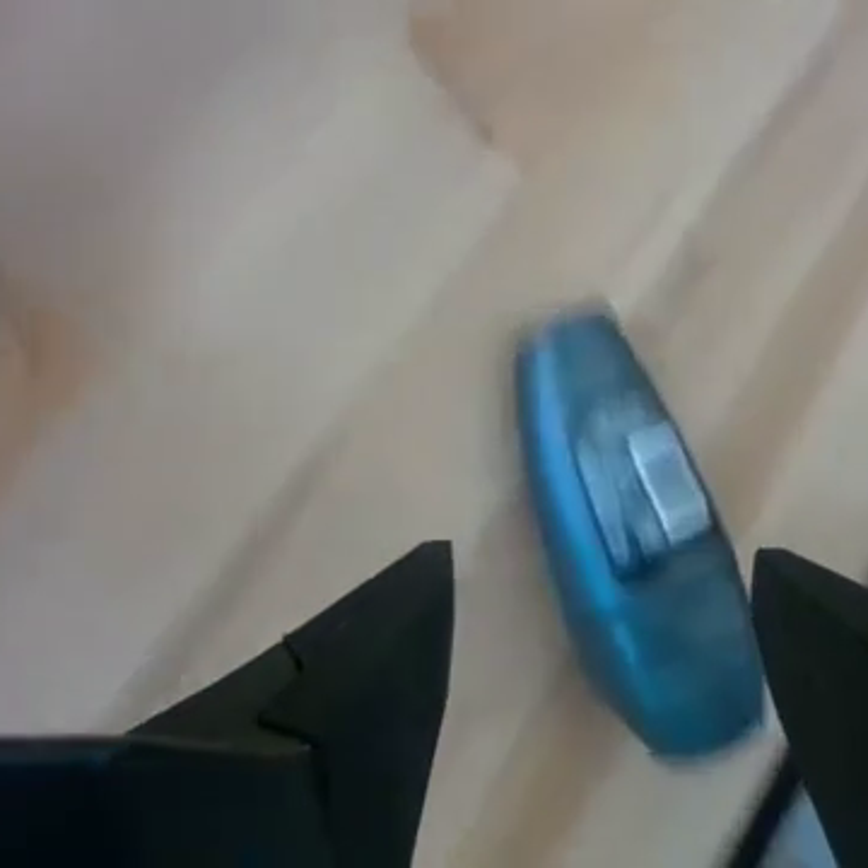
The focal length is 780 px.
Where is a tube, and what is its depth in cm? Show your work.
Position in the image: (637, 543)
Opposite edges: (558, 316), (705, 755)
Size in the image = sqrt((705 - 558)^2 + (755 - 316)^2) = 463 px
Actual size: about 11.3 cm
Distance = focal length * actual size / size in the image = 780 * 11.3 / 463 = 19.0 cm
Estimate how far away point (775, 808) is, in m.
0.264
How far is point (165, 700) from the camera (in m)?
0.164
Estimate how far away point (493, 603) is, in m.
0.202
